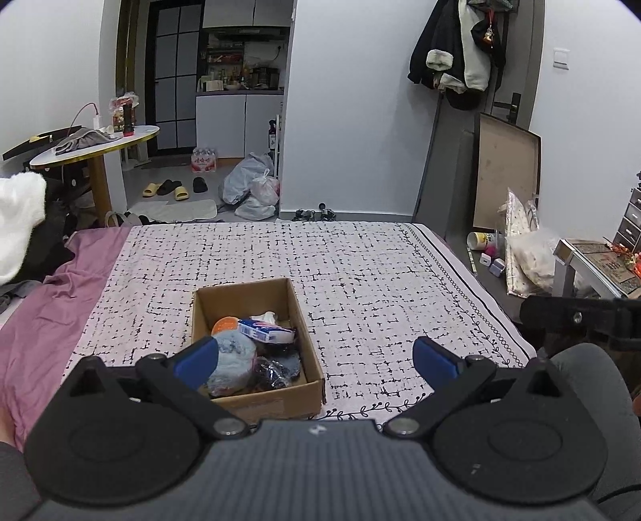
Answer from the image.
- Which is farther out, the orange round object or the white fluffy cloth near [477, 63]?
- The farther one is the white fluffy cloth.
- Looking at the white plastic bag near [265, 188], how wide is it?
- It's about 19.3 cm across.
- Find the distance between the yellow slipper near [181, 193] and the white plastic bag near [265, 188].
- ~73.0 cm
